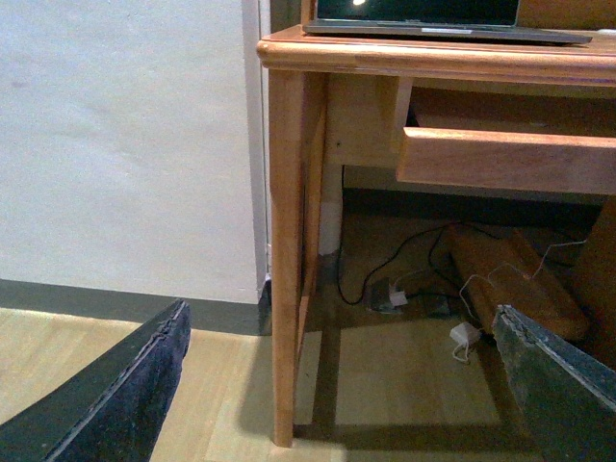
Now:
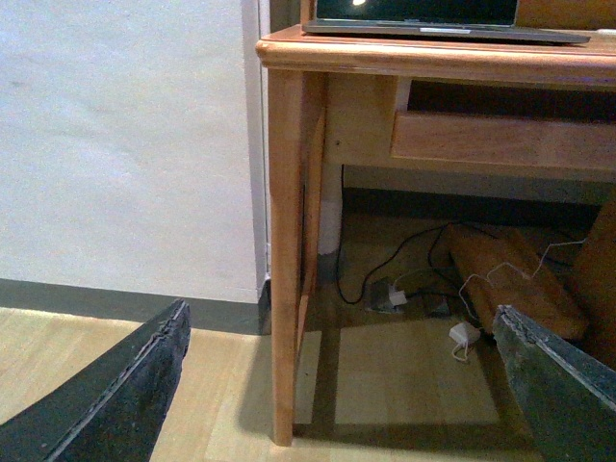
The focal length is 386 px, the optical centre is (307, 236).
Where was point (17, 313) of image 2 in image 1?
[18, 313]
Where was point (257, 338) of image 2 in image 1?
[257, 339]
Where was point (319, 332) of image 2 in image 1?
[319, 333]
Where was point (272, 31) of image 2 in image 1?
[273, 31]
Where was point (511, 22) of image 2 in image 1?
[512, 22]
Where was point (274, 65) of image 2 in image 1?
[275, 66]
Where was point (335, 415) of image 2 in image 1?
[335, 416]
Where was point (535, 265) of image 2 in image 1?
[536, 265]
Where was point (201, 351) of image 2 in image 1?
[201, 352]
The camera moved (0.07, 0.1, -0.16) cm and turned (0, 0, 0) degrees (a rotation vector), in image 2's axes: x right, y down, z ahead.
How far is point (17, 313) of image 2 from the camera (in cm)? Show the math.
In image 1: (18, 313)
Lens distortion: small
Corrected for the turn = (18, 313) rotated by (0, 0, 0) degrees = (18, 313)
Disparity in x = 18 - 17 = 1 px, too small to triangulate
Estimated depth ~ 103.7 cm
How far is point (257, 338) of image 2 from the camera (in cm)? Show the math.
In image 1: (257, 339)
Lens distortion: small
Corrected for the turn = (257, 339) rotated by (0, 0, 0) degrees = (257, 339)
Disparity in y = 339 - 338 = 1 px, too small to triangulate
Estimated depth ~ 101.2 cm
